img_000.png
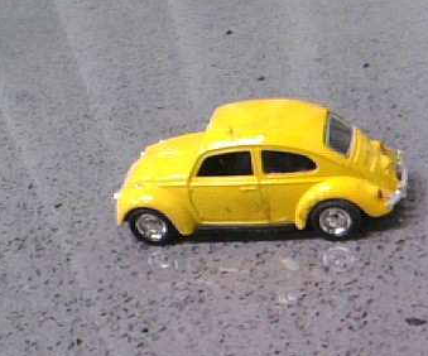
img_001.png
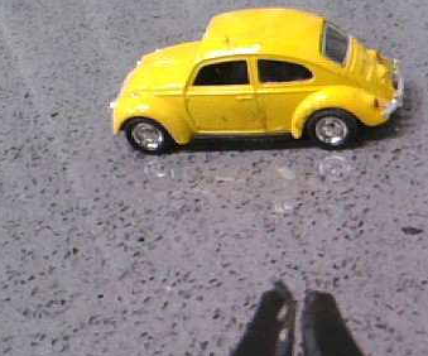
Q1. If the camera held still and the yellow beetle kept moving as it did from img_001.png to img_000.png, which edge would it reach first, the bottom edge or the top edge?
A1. the bottom edge

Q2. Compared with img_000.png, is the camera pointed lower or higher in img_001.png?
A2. lower

